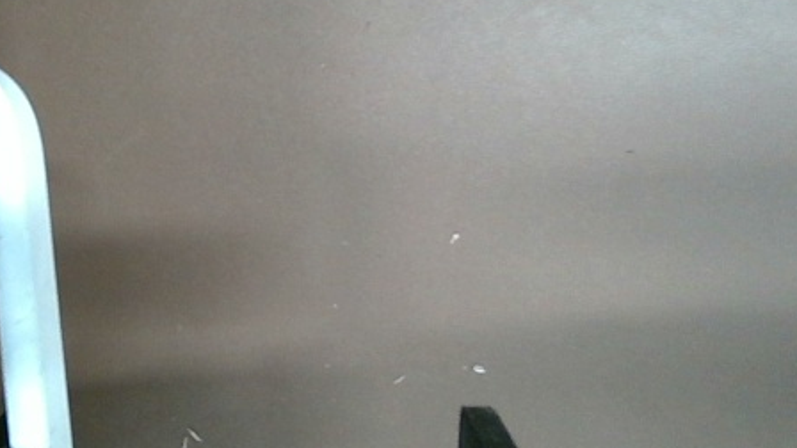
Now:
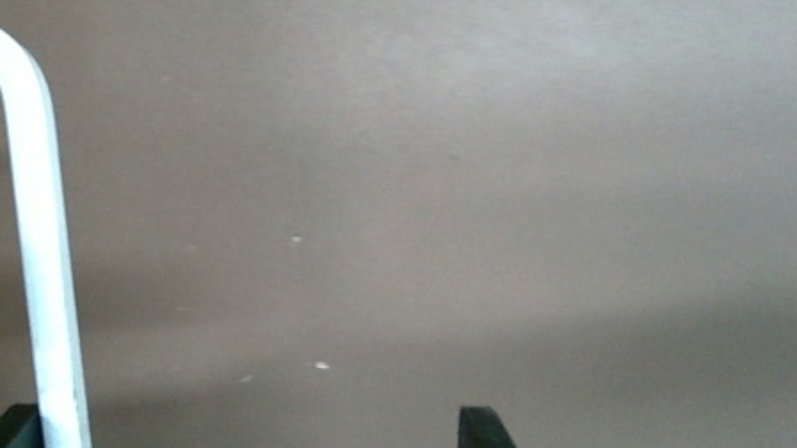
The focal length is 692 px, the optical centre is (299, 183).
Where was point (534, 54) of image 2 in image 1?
[727, 38]
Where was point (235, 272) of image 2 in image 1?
[391, 269]
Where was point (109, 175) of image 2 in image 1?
[263, 165]
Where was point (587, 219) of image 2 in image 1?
[781, 222]
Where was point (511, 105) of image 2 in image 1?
[698, 95]
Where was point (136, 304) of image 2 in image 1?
[288, 299]
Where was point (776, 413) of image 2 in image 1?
out of view
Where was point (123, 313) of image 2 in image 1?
[275, 308]
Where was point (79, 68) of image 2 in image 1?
[234, 55]
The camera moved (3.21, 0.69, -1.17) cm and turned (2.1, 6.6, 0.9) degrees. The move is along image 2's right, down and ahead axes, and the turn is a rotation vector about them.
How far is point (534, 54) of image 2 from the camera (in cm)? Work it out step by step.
Match in image 1: (727, 38)
Lens distortion: small
Corrected for the turn = (727, 38) rotated by (-2.1, -6.6, -0.9) degrees = (619, 67)
Parallax in x = 619 - 534 = 85 px
Pixels from centre = 619 - 299 = 320 px
Depth = (focal length * move right - pixels from centre * move ahead) / parallax = (692 * 3.21 - 320 * (-1.17)) / 85 = (2221.32 - (-374.4)) / 85 = 2595.72 / 85 = 30.5 cm
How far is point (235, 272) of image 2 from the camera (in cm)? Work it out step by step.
Match in image 1: (391, 269)
Lens distortion: small
Corrected for the turn = (391, 269) rotated by (-2.1, -6.6, -0.9) degrees = (313, 293)
Parallax in x = 313 - 235 = 78 px
Pixels from centre = 313 - 299 = 14 px
Depth = (focal length * move right - pixels from centre * move ahead) / parallax = (692 * 3.21 - 14 * (-1.17)) / 78 = (2221.32 - (-16.38)) / 78 = 2237.7 / 78 = 28.7 cm
